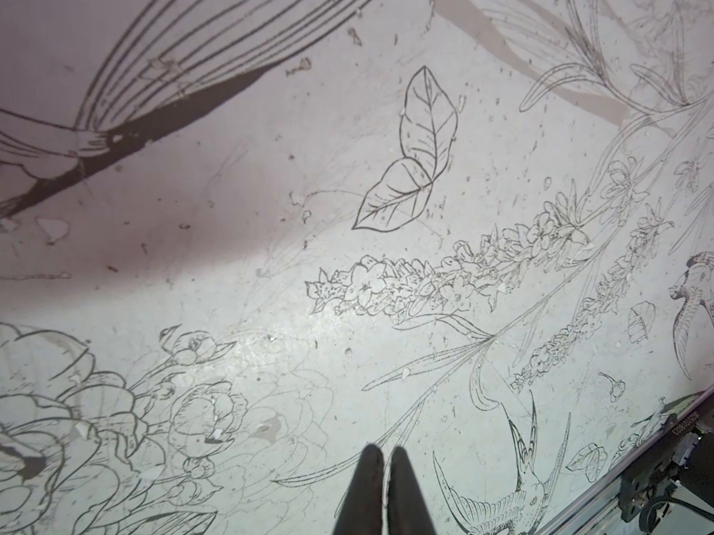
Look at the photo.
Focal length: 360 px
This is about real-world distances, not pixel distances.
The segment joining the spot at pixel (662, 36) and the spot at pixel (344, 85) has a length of 20 centimetres.
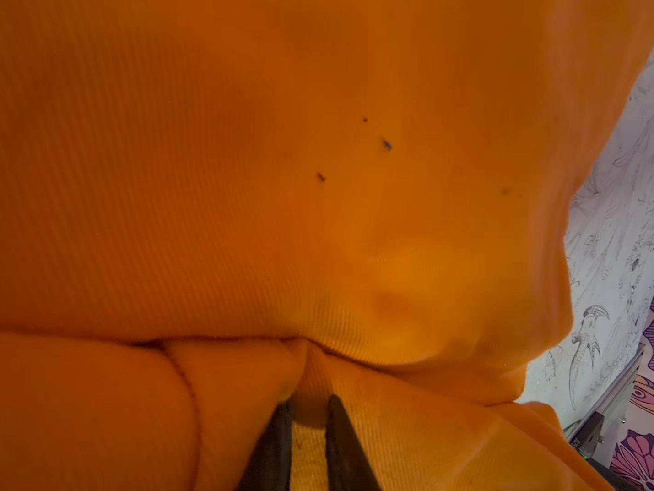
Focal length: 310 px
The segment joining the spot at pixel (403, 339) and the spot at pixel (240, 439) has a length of 6 centimetres.
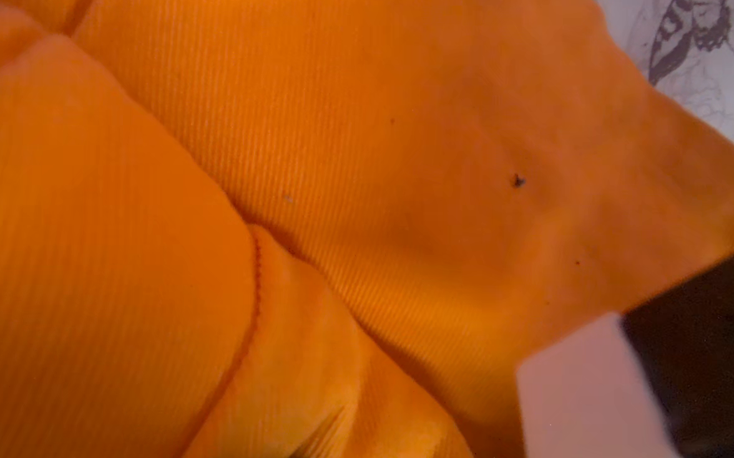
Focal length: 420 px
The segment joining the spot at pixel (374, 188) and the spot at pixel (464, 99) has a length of 4 centimetres.
